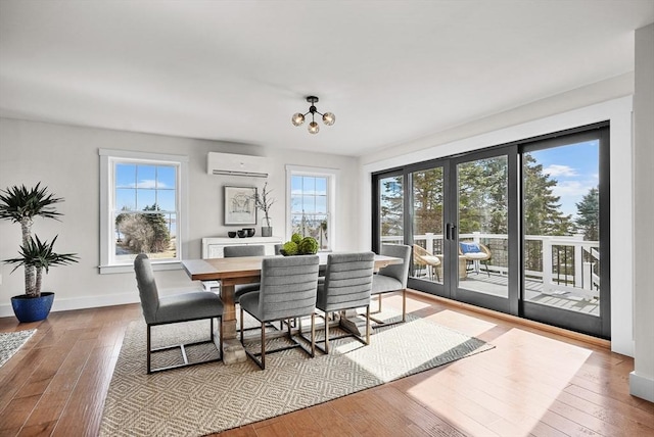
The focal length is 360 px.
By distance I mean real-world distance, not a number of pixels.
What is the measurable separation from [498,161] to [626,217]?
1.53m

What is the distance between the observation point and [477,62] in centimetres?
286

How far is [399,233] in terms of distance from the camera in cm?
597

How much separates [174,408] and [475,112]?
412 centimetres

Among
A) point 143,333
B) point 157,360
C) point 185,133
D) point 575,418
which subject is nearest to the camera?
point 575,418

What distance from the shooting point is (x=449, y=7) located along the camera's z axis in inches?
83.8

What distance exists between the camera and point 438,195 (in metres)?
5.14

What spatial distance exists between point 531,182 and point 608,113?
985mm

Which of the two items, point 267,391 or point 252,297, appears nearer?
point 267,391

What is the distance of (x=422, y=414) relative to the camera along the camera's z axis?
7.02 ft

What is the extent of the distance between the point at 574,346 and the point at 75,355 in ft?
14.5

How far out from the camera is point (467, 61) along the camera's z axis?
2.85m

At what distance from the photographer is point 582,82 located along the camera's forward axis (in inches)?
129

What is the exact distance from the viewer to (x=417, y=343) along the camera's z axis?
331 cm

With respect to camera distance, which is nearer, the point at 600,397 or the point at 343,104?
the point at 600,397

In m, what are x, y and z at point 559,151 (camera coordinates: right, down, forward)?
(2.41, -0.69, 3.68)

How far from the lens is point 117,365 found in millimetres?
2865

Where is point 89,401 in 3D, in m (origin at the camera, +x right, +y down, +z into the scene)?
(-1.54, 1.19, 2.30)

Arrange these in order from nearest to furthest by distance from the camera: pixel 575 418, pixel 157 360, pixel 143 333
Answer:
pixel 575 418
pixel 157 360
pixel 143 333

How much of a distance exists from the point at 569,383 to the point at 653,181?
148 cm

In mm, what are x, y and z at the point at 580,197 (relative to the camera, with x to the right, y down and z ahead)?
(2502, -206, 3498)

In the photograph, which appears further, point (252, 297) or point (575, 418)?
point (252, 297)

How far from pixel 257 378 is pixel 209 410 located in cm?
49
